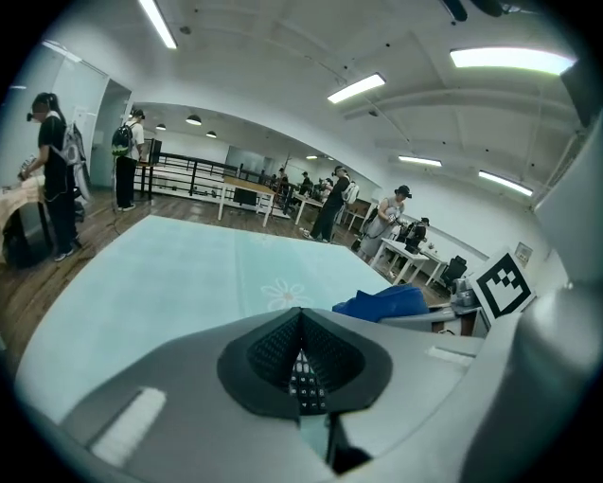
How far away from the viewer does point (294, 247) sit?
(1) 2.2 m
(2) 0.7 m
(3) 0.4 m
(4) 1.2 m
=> (2) 0.7 m
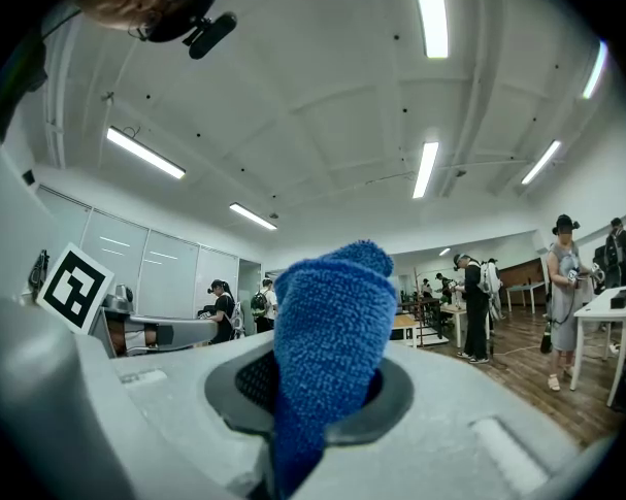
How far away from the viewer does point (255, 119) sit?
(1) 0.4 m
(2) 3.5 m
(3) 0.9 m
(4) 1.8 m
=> (4) 1.8 m
